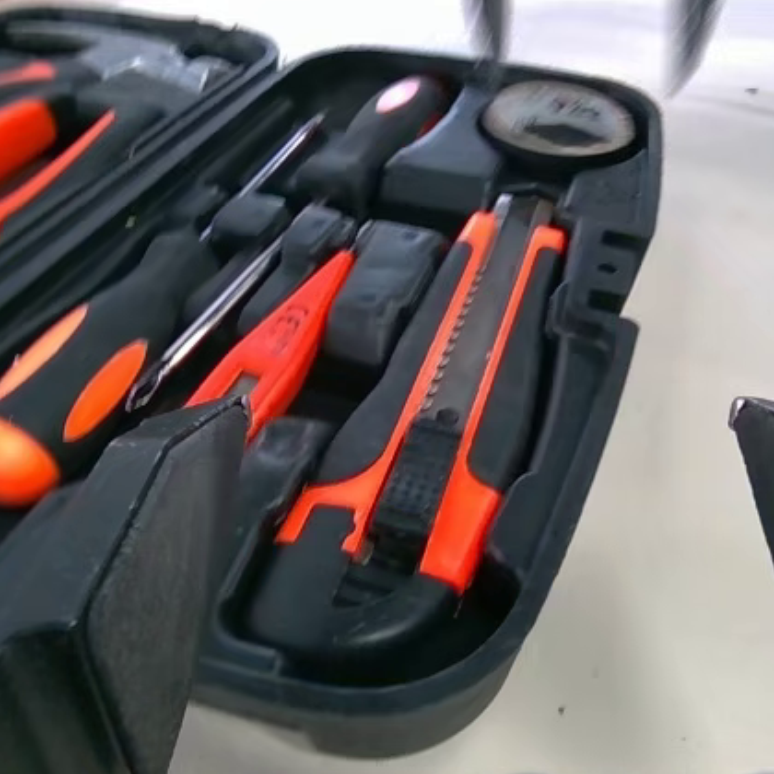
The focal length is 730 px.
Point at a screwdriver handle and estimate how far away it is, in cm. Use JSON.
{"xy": [52, 411], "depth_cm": 15.3}
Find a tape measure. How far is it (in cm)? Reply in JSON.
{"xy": [551, 124], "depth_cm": 24.4}
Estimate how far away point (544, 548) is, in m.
0.127
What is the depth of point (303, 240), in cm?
20.1
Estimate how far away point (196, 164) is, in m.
0.228
